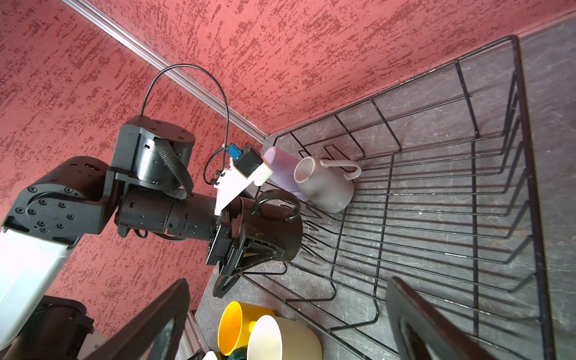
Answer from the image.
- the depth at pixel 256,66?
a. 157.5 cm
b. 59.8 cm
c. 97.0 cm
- b. 59.8 cm
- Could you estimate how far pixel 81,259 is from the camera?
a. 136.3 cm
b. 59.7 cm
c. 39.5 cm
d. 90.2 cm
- b. 59.7 cm
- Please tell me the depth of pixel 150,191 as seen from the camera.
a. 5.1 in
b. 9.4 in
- b. 9.4 in
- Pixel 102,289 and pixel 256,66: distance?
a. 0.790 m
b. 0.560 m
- a. 0.790 m
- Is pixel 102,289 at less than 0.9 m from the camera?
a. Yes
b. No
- a. Yes
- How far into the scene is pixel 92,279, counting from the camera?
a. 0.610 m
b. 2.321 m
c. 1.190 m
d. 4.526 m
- a. 0.610 m
